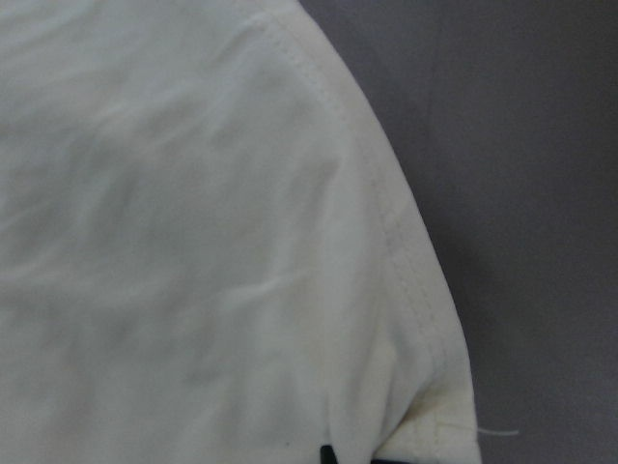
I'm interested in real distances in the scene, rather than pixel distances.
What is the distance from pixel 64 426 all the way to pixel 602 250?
0.670ft

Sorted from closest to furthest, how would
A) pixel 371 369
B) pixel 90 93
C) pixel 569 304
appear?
pixel 371 369 < pixel 569 304 < pixel 90 93

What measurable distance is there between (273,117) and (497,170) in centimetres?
8.3

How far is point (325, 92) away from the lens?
0.161 m

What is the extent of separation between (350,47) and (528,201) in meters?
0.084

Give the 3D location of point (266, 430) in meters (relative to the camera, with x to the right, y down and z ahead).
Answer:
(-0.015, 0.067, 0.150)

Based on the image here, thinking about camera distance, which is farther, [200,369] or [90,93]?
[90,93]

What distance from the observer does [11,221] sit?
179mm

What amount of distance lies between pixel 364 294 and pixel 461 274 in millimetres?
41

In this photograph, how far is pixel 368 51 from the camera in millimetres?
159

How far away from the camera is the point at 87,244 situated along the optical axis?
0.570 ft

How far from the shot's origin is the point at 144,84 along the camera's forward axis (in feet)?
0.590

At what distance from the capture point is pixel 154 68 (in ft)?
0.592

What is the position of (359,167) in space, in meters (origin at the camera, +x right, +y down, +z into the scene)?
(0.017, -0.022, 0.156)

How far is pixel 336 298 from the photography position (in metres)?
0.146

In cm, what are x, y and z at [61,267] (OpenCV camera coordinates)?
(-9.6, 1.4, 17.2)

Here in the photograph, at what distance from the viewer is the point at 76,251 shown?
0.173 meters

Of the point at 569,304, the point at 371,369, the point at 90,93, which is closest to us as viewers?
the point at 371,369

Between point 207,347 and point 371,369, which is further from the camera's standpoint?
point 207,347

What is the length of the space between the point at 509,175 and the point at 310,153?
7.1 centimetres

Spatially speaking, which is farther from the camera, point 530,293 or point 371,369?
point 530,293

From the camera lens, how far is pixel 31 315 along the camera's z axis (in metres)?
0.170

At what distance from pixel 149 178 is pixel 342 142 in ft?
0.251
